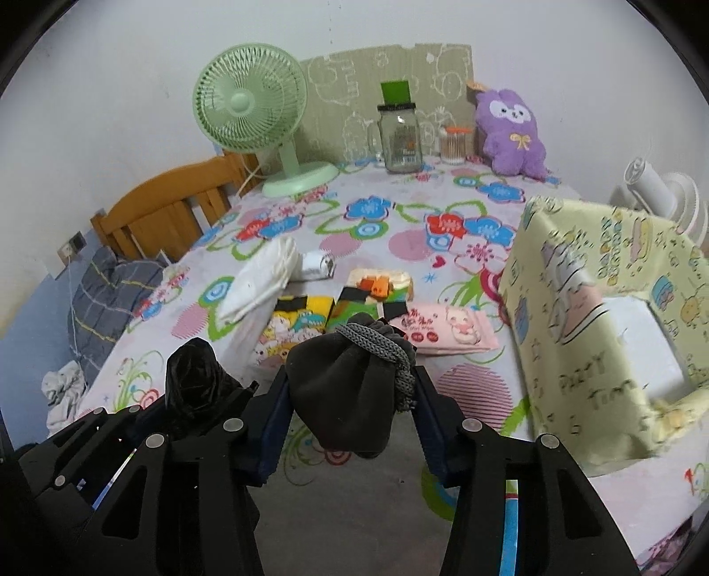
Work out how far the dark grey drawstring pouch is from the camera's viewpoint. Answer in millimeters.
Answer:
approx. 98 millimeters
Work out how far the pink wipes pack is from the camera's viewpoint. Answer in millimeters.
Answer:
approx. 175 millimeters
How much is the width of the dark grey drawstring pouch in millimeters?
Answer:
approx. 53 millimeters
